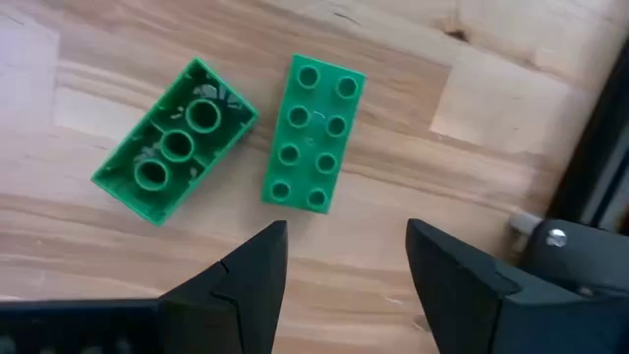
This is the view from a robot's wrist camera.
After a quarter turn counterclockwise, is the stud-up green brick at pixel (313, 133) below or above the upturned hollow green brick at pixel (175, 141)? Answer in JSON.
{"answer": "above"}
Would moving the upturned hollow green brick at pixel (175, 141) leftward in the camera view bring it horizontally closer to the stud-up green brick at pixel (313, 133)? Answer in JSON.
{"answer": "no"}
